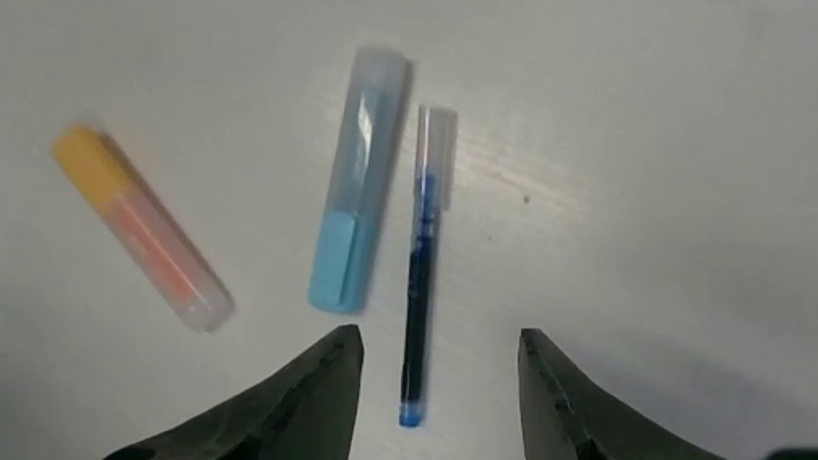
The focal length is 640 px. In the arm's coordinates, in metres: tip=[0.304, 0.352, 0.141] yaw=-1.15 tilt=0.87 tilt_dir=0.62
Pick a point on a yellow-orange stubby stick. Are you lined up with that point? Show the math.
Yellow-orange stubby stick: pixel (138, 226)
Going straight down, the gripper lands at: (520, 300)
Error right in the image ~ -0.181 m
Error up in the image ~ 0.034 m
Image right, in the arm's axes = (cos(yaw), sin(yaw)) = (cos(-1.15), sin(-1.15)) = (0.408, -0.913)
Image up, in the arm's axes = (-sin(yaw), cos(yaw)) = (0.913, 0.408)
Move = error right * image right + error up * image up = -0.181 * (0.408, -0.913) + 0.034 * (0.913, 0.408) = (-0.043, 0.179) m
Goal = tip + move = (0.304, 0.352) + (-0.043, 0.179) = (0.261, 0.531) m
Distance to move = sqrt((-0.043)**2 + 0.179**2) = 0.184 m
Lined up (within 0.02 m)? 0.184 >= 0.02, so no
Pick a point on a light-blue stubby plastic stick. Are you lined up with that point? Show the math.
Light-blue stubby plastic stick: pixel (356, 194)
Going straight down, the gripper lands at: (520, 300)
Error right in the image ~ -0.071 m
Error up in the image ~ 0.046 m
Image right, in the arm's axes = (cos(yaw), sin(yaw)) = (cos(-1.15), sin(-1.15)) = (0.408, -0.913)
Image up, in the arm's axes = (-sin(yaw), cos(yaw)) = (0.913, 0.408)
Move = error right * image right + error up * image up = -0.071 * (0.408, -0.913) + 0.046 * (0.913, 0.408) = (0.013, 0.084) m
Goal = tip + move = (0.304, 0.352) + (0.013, 0.084) = (0.317, 0.436) m
Distance to move = sqrt(0.013**2 + 0.084**2) = 0.085 m
Lined up (within 0.02 m)? 0.085 >= 0.02, so no
